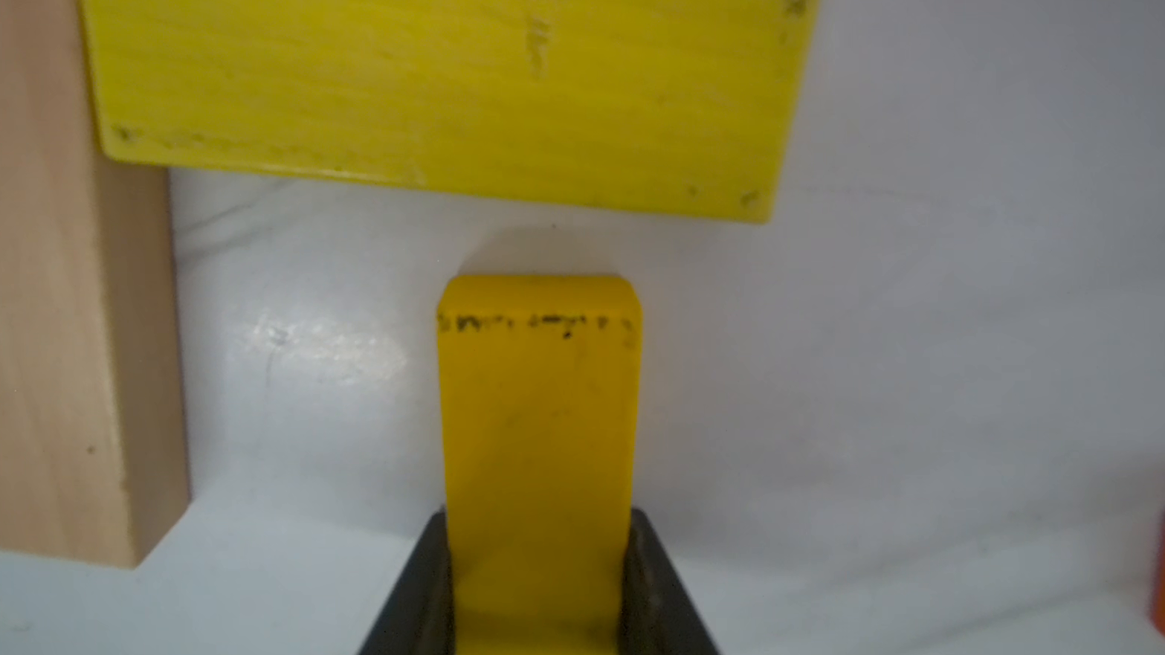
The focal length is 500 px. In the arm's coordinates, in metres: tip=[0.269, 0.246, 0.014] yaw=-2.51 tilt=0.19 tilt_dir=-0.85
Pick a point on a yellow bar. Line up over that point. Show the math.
Yellow bar: pixel (447, 58)
Spot straight below the gripper: (535, 545)
Gap right in the picture ≈ -0.011 m
Gap up in the picture ≈ 0.080 m
Picture right, in the arm's axes = (cos(yaw), sin(yaw)) = (cos(-2.51), sin(-2.51)) = (-0.807, -0.590)
Picture up, in the arm's axes = (-sin(yaw), cos(yaw)) = (0.590, -0.807)
Move = gap right × picture right + gap up × picture up = -0.011 × (-0.807, -0.590) + 0.080 × (0.590, -0.807) = (0.056, -0.058) m
Goal = tip + move = (0.269, 0.246) + (0.056, -0.058) = (0.325, 0.188) m
Distance to move = √(0.056² + (-0.058)²) = 0.081 m
Already lined up (within 0.02 m)? 0.081 ≥ 0.02, so no
